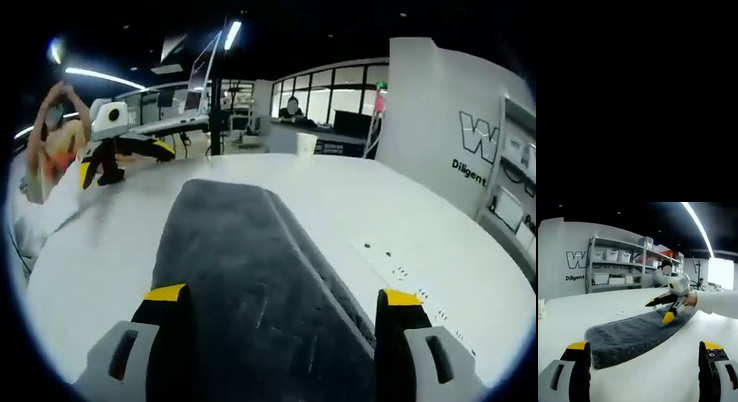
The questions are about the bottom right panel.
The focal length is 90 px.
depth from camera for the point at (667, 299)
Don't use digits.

three hundred seventy-eight millimetres

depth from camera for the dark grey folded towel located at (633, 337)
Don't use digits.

two hundred forty-five millimetres

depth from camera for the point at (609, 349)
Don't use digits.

one hundred seventy-four millimetres

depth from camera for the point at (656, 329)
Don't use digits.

two hundred ninety-two millimetres

